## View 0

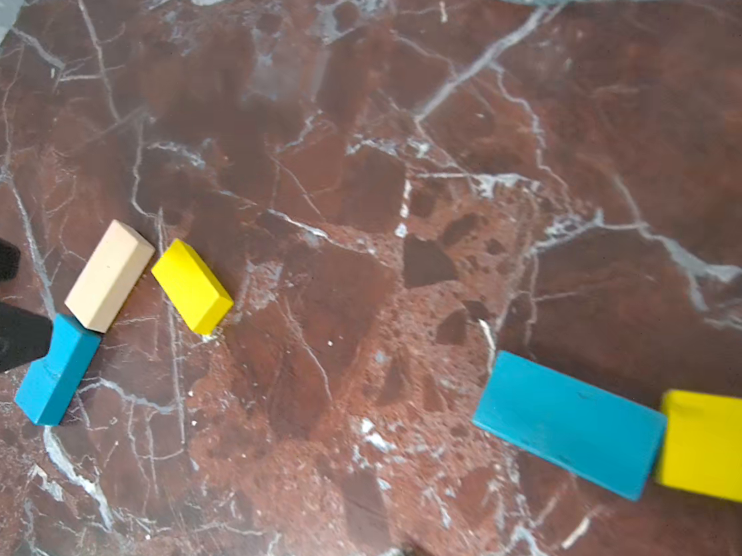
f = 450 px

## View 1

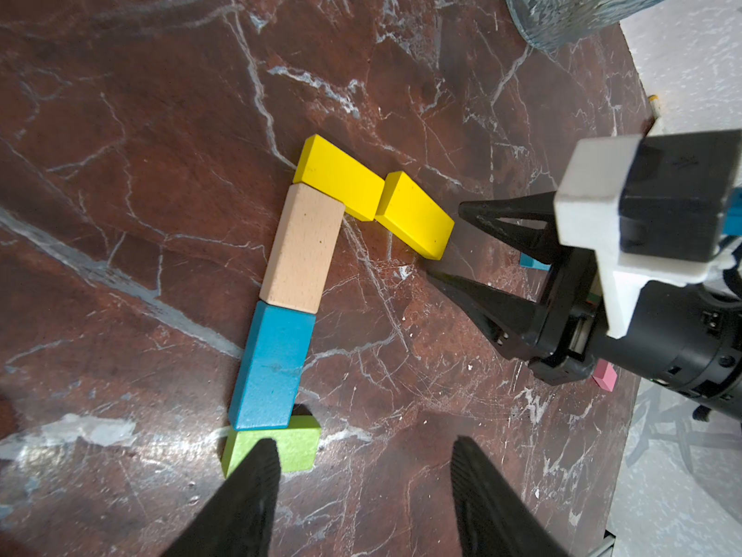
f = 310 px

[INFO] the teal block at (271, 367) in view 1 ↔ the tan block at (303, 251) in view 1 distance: 5.8cm.
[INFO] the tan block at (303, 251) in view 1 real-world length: 5.9cm.
